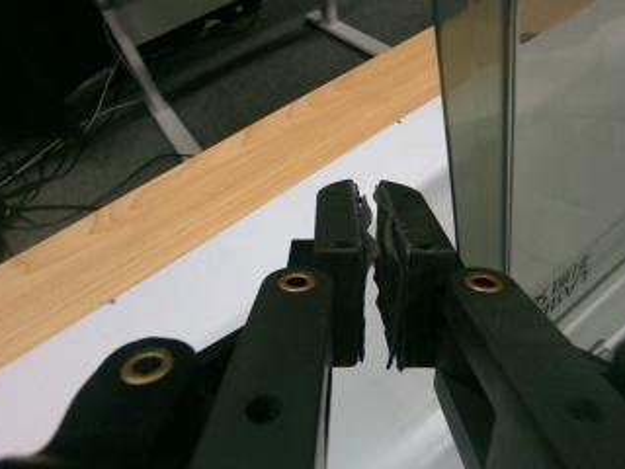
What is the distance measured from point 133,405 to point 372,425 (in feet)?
0.433

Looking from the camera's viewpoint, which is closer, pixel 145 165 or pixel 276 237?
pixel 276 237

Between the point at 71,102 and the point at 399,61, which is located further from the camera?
the point at 71,102

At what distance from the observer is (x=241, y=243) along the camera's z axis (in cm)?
23.9

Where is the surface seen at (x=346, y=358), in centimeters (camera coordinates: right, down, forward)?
(0.7, 2.6, 8.9)

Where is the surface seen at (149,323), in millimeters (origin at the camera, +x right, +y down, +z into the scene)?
(-81, 45, 217)

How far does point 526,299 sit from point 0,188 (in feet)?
5.811

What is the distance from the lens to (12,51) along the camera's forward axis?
114.9 cm

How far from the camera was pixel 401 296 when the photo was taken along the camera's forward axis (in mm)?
86

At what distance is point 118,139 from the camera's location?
1535 millimetres

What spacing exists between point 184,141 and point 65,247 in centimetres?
120.2

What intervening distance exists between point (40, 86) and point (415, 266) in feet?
4.764

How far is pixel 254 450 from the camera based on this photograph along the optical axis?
47 mm

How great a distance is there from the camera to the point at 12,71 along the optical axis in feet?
3.957

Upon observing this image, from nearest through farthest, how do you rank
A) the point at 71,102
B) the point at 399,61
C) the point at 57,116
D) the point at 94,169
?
the point at 399,61
the point at 57,116
the point at 94,169
the point at 71,102

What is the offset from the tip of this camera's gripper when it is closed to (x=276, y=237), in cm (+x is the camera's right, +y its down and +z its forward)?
(-3.1, 0.6, 13.0)

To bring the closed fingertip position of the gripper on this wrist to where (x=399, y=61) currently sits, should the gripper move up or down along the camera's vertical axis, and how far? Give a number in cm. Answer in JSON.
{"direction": "up", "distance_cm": 14.3}

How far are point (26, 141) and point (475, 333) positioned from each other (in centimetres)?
192.6

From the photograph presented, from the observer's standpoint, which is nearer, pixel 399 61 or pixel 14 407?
pixel 14 407

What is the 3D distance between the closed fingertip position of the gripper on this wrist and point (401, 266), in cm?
2.5

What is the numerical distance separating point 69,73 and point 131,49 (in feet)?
1.423

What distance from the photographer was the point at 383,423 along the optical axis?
0.167m

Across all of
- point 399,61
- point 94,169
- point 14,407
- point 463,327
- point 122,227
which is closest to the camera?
point 463,327

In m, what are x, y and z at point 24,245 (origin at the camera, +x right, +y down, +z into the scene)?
(-0.836, 0.031, 1.279)

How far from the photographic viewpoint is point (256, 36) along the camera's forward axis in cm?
184.2

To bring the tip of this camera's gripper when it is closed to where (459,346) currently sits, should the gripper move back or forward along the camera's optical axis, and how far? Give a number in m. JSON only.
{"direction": "back", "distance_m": 0.036}

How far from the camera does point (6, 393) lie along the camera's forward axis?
0.208 m
